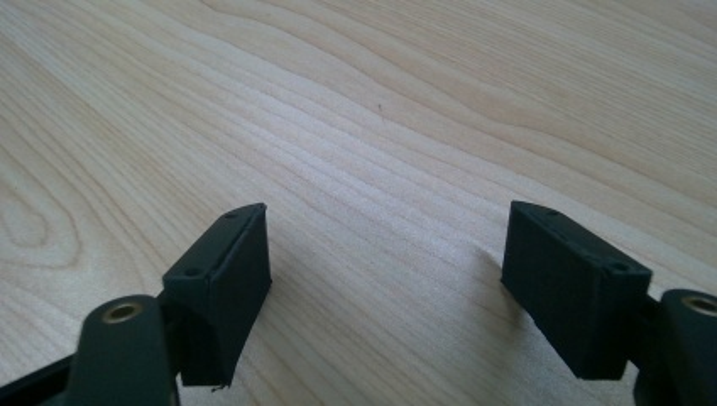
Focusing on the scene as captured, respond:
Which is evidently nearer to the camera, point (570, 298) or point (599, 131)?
point (570, 298)

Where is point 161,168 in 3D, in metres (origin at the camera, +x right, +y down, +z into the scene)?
(-0.066, -0.012, 0.124)

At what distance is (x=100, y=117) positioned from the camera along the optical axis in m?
0.135

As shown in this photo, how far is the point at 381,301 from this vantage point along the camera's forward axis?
0.333 ft

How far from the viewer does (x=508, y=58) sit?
0.152 meters

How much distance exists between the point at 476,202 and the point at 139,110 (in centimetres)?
12.6

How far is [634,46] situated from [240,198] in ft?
0.571

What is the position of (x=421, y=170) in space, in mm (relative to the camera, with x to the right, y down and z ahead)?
(22, -12, 124)

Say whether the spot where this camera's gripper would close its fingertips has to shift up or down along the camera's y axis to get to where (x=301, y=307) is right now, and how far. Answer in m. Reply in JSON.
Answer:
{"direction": "down", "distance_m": 0.020}

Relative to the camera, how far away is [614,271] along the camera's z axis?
6.0cm

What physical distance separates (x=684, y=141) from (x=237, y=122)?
0.161m

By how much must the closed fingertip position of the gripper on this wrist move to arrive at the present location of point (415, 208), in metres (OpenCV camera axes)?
(0.009, -0.007, 0.004)

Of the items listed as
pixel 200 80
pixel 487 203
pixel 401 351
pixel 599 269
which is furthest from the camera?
pixel 200 80

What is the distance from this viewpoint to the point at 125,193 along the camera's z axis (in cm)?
11.9

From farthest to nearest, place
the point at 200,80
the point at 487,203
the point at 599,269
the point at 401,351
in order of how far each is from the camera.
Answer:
the point at 200,80 → the point at 487,203 → the point at 401,351 → the point at 599,269

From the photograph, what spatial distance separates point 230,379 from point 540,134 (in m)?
0.124

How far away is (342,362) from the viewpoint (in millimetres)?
94

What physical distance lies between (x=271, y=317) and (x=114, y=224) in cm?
5.9

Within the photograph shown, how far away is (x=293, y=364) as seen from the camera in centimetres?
9.3

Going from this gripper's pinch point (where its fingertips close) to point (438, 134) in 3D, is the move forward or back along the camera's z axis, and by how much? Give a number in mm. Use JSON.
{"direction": "forward", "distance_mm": 19}

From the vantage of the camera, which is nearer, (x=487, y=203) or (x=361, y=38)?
(x=487, y=203)

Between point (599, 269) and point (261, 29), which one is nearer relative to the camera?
point (599, 269)

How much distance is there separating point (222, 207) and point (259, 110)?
0.137 feet

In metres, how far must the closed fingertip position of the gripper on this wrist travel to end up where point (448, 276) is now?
0.023

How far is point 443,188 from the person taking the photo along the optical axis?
0.395ft

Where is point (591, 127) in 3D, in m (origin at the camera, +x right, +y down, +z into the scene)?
(0.086, -0.028, 0.133)

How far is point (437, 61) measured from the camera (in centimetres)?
15.1
